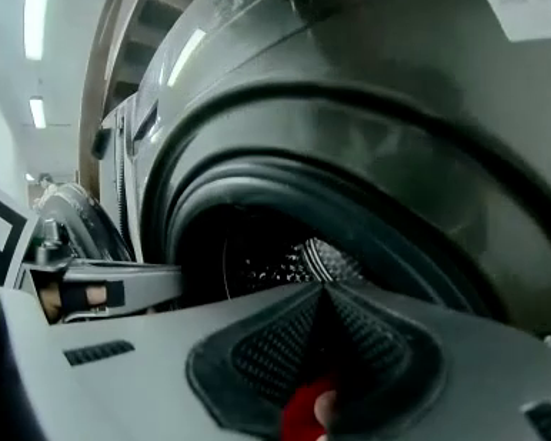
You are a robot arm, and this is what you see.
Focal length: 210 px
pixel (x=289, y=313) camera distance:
0.085 m
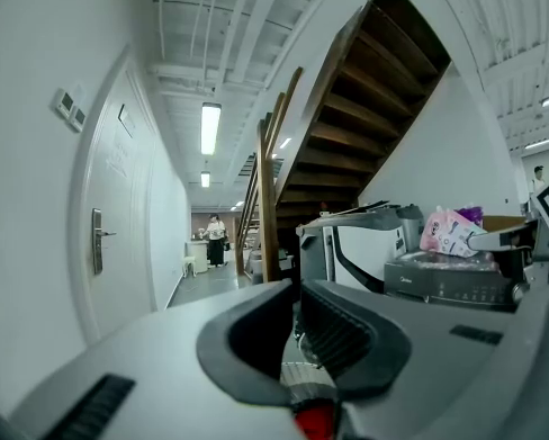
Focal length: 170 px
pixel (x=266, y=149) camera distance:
1.855 m
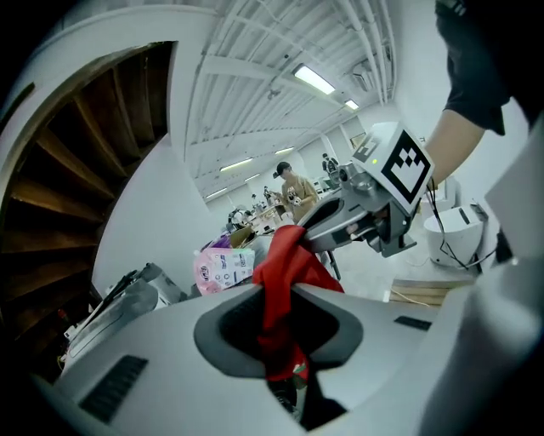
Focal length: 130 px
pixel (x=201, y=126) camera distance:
1.659 m
